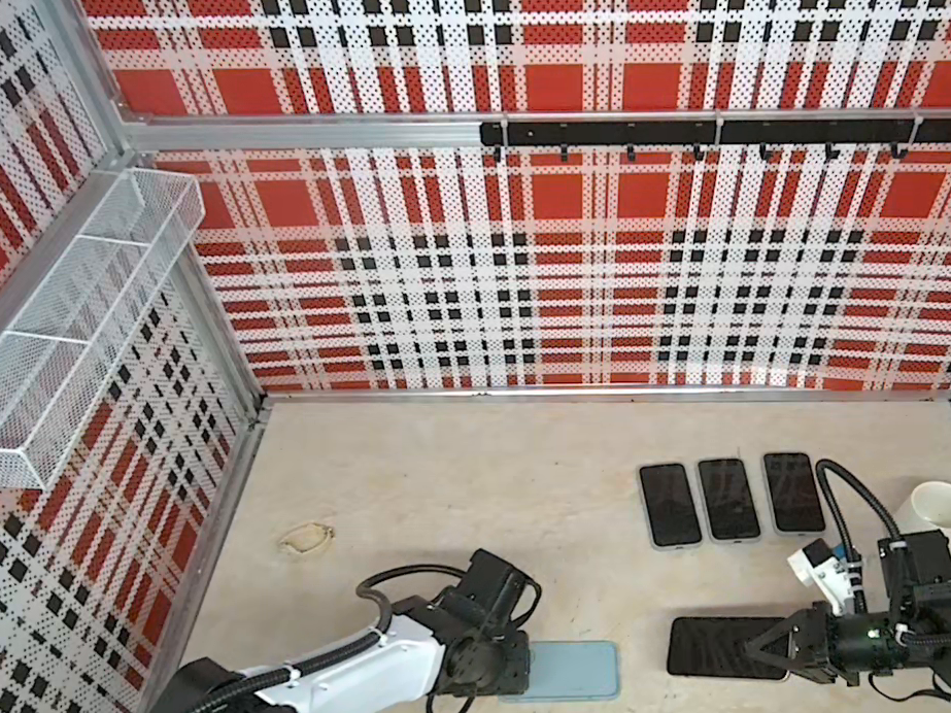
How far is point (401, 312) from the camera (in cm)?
116.4
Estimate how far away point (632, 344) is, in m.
1.236
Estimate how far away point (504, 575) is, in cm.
73.3
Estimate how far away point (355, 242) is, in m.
1.059
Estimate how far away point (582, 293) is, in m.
1.147
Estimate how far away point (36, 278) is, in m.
0.752
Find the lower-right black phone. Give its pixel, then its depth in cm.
(727, 489), 117.6 cm
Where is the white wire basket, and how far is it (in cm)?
(20, 403), 70.8 cm
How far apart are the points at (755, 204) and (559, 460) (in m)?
0.455
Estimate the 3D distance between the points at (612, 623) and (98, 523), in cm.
63.3
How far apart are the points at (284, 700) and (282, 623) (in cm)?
54.4
